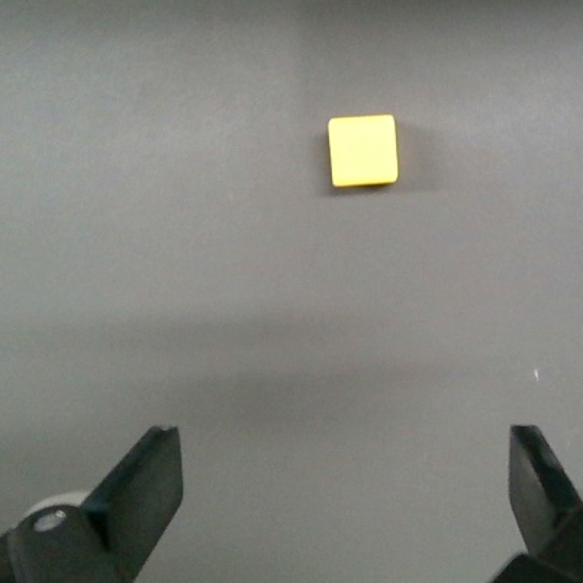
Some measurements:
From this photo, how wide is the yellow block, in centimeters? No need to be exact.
5 centimetres.
